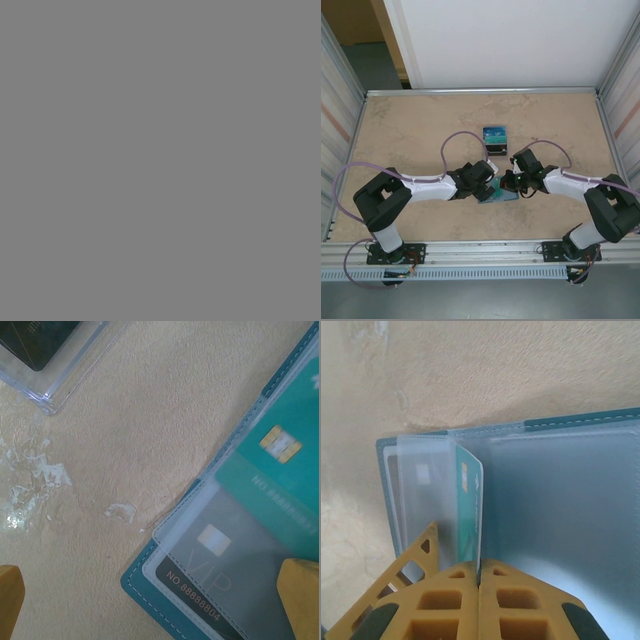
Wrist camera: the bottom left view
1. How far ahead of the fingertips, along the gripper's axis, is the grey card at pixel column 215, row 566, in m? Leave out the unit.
0.008
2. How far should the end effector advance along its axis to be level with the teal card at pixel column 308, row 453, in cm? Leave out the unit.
1.5
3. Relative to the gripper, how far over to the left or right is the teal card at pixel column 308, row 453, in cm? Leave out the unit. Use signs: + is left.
-5.5
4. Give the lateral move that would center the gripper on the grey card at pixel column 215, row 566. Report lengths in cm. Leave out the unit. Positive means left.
-2.7
